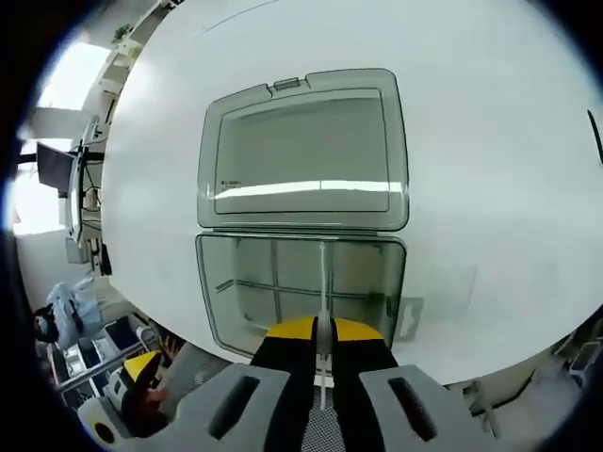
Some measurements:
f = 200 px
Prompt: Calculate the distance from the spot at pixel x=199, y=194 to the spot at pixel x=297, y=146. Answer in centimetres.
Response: 9.4

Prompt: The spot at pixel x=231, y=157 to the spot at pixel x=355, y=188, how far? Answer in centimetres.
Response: 10.8

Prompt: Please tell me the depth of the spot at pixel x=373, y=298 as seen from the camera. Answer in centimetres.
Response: 16.3

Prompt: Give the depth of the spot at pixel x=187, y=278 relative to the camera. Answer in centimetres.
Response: 22.0

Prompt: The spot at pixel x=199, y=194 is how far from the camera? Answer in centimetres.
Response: 15.0

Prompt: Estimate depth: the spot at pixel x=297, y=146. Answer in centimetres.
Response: 14.5

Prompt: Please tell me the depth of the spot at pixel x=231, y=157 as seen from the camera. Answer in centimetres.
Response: 15.2

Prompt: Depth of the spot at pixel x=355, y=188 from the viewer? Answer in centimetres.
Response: 13.3

